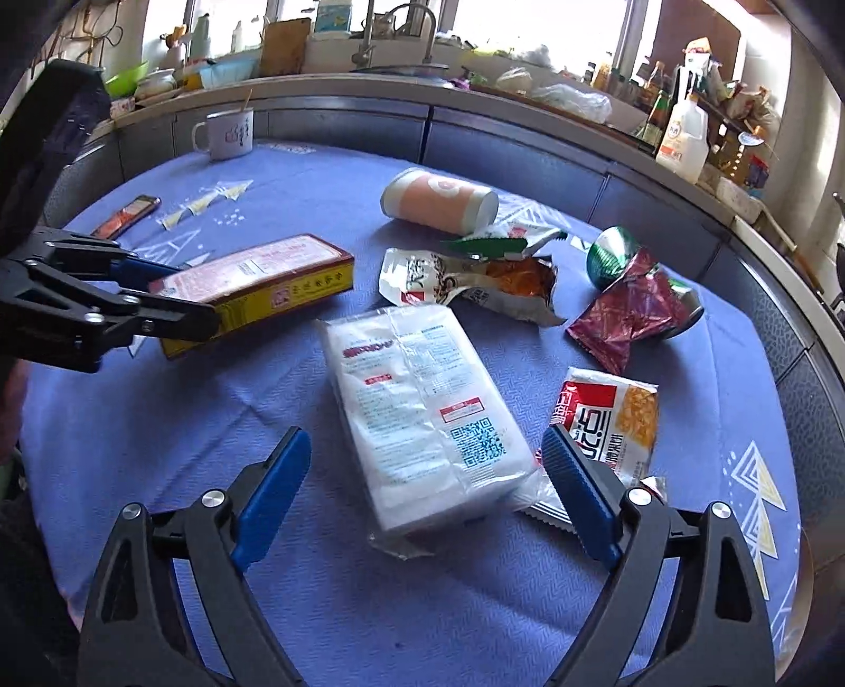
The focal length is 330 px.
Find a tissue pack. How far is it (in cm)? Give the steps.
Position in the image: (423, 412)
Edges: (352, 444), (506, 405)
Apparent span = sqrt((506 - 352)^2 + (444 - 405)^2) = 159 px
Physical span: about 5.9 cm
Distance from the camera = focal length * physical span / apparent span = 330 * 5.9 / 159 = 12.2 cm
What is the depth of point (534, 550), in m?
0.114
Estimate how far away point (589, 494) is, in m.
0.074
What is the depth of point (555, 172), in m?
0.563
